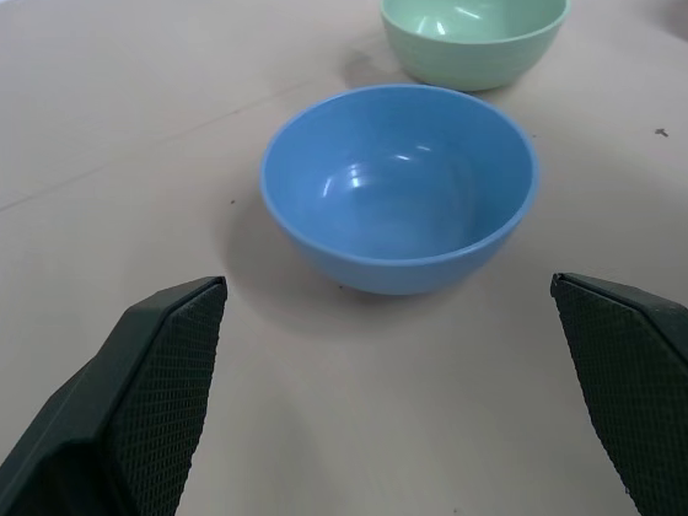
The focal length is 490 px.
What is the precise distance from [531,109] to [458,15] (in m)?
0.119

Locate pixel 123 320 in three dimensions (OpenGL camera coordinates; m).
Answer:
(-0.035, -0.010, -0.076)

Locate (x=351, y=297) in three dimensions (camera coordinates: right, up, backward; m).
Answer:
(0.004, -0.020, -0.244)

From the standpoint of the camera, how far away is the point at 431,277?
190 mm

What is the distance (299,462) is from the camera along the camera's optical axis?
195 mm

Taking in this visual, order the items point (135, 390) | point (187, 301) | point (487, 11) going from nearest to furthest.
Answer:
1. point (135, 390)
2. point (187, 301)
3. point (487, 11)

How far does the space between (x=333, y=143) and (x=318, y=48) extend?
18.4cm

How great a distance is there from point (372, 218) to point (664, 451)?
20.8cm

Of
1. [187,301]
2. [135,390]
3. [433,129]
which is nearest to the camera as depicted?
[135,390]

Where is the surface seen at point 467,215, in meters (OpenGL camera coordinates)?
(0.065, 0.022, -0.253)

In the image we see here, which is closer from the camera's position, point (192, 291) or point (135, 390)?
point (135, 390)

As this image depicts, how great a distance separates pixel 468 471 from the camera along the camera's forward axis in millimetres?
186

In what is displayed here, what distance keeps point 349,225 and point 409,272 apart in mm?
87

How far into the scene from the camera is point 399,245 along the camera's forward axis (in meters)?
0.255

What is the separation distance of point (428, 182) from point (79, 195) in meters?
0.229

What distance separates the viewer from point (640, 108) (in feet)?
1.050

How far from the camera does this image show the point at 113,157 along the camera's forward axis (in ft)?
1.127

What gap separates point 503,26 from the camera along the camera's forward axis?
14.63 inches

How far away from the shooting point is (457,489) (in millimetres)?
183

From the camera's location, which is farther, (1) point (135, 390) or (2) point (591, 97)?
(2) point (591, 97)

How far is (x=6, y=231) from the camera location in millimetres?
305

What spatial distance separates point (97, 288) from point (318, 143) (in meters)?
0.147

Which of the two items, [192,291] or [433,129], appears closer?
[192,291]
